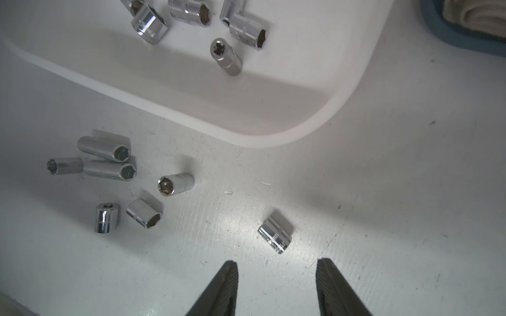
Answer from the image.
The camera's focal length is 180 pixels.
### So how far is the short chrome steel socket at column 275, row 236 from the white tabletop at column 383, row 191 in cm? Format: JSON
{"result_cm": 9.0}

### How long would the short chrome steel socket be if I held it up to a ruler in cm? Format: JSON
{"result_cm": 2.7}

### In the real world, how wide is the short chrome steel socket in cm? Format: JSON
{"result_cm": 1.7}

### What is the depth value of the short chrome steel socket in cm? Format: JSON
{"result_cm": 15.1}

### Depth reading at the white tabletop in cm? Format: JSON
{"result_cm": 13.3}

